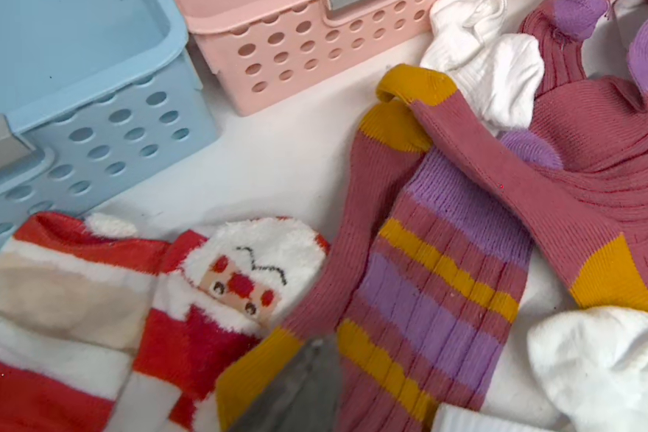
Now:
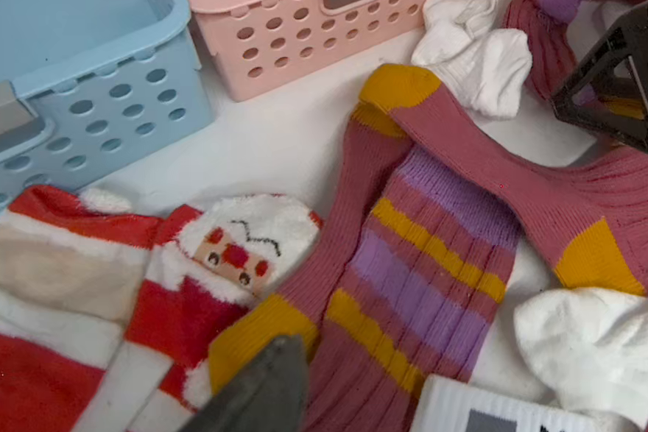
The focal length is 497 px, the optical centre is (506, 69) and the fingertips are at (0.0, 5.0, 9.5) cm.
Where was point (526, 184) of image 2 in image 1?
[542, 195]
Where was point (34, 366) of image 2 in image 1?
[43, 397]
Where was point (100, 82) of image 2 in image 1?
[99, 108]
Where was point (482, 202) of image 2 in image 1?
[493, 217]
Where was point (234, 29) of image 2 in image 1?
[235, 46]
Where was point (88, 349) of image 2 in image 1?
[97, 379]
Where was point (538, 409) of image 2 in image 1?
out of view
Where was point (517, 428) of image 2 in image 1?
out of view
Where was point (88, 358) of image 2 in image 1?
[97, 388]
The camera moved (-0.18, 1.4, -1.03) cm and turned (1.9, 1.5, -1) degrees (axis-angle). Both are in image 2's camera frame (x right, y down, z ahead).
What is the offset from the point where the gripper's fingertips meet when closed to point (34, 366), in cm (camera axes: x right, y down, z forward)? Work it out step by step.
Match in image 1: (43, 397)
Lens distortion: small
Corrected for the turn = (43, 397) rotated by (-1.9, -1.5, 1) degrees = (1, 421)
Disparity in y = 421 - 366 = 55 px
Pixels from centre = 421 - 69 = 352 px
Depth = (focal length * move down - pixels from centre * move ahead) / disparity = (497 * 1.4 - 352 * (-1.03)) / 55 = (695.8 - (-362.56)) / 55 = 1058.36 / 55 = 19.2 cm
Right of the camera ~ -18.3 cm
Down from the camera ~ 10.7 cm
Offset = (right, down, depth) - fingertips = (-18.3, 10.7, 19.2) - (0.0, 5.0, 9.5) = (-18.3, 5.7, 9.7) cm
Would the fingertips close on that exact spot? no
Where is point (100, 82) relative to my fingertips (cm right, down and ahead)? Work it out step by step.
Match in image 1: (99, 108)
Lens distortion: small
Corrected for the turn = (99, 108) rotated by (-1.9, -1.5, 1) degrees = (75, 118)
Disparity in y = 118 - 82 = 36 px
Pixels from centre = 118 - 69 = 49 px
Depth = (focal length * move down - pixels from centre * move ahead) / disparity = (497 * 1.4 - 49 * (-1.03)) / 36 = (695.8 - (-50.47)) / 36 = 746.27 / 36 = 20.7 cm
Right of the camera = (x - centre x) * depth / focal length = (100 - 506) * 20.7 / 497 = -16.9 cm
Down from the camera = (y - centre y) * depth / focal length = (82 - 69) * 20.7 / 497 = 0.5 cm
Offset = (right, down, depth) - fingertips = (-16.9, 0.5, 20.7) - (0.0, 5.0, 9.5) = (-16.9, -4.5, 11.2) cm
Would the fingertips close on that exact spot? no
